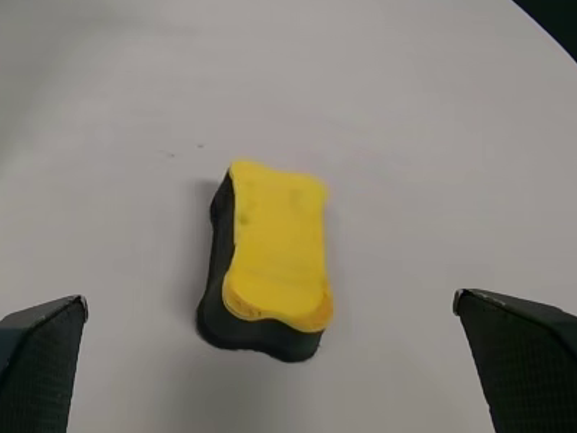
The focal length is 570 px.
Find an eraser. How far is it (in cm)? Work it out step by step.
Position in the image: (270, 261)
Edges: (211, 254), (327, 269)
Size in the image = sqrt((327 - 211)^2 + (269 - 254)^2) = 117 px
Actual size: about 3.1 cm
Depth = focal length * actual size / size in the image = 570 * 3.1 / 117 = 15.1 cm
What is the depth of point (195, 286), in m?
0.166
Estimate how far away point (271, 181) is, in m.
0.169
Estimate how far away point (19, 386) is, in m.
0.071
